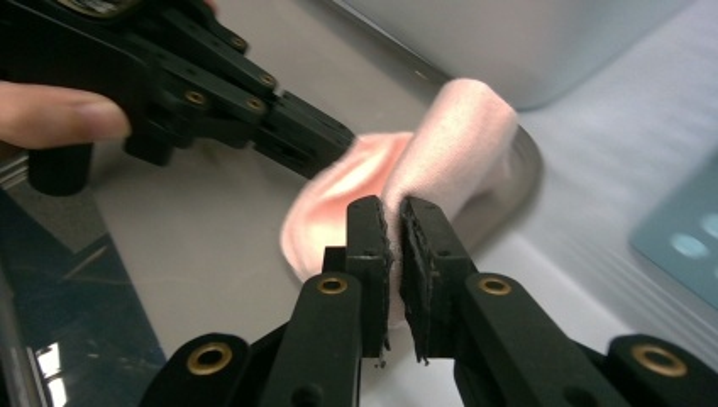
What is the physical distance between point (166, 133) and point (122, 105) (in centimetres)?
1.4

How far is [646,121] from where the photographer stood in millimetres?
180

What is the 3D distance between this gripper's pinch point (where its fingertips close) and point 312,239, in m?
0.031

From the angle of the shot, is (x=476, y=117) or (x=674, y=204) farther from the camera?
(x=674, y=204)

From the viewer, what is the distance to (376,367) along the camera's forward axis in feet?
0.445

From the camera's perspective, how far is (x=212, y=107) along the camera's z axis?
12.8 cm

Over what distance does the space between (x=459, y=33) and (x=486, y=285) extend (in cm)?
14.8

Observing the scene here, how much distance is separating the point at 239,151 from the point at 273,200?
0.039 meters

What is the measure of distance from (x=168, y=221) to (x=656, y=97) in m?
0.251

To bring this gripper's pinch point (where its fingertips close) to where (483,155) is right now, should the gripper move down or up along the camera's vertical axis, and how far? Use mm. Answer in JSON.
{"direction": "up", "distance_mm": 19}

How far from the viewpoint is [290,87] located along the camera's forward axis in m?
0.214

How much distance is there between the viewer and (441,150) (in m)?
0.093

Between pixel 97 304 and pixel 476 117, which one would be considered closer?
pixel 476 117

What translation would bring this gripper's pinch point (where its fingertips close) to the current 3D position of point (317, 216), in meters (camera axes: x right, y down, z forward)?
(-0.023, -0.002, 0.021)

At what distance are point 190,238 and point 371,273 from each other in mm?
128

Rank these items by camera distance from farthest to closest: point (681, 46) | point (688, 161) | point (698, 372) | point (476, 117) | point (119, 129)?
point (681, 46) → point (688, 161) → point (119, 129) → point (476, 117) → point (698, 372)

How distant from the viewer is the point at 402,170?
0.094 meters

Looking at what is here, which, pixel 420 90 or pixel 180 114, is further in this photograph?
pixel 420 90

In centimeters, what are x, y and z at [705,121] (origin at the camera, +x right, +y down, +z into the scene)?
(16.7, -4.0, 17.6)

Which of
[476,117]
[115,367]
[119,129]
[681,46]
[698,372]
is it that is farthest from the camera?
[681,46]

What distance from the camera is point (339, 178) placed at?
0.149m

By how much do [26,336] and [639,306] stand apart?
24.6 cm

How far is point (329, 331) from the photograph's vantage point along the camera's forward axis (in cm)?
5.6

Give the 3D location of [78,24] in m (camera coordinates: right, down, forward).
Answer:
(-0.080, -0.051, 0.105)

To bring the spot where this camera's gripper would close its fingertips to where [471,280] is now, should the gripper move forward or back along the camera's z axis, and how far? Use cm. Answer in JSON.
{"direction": "back", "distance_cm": 4.8}

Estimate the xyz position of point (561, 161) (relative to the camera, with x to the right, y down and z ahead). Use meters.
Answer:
(0.096, -0.019, 0.173)

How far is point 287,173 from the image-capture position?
18.3 centimetres
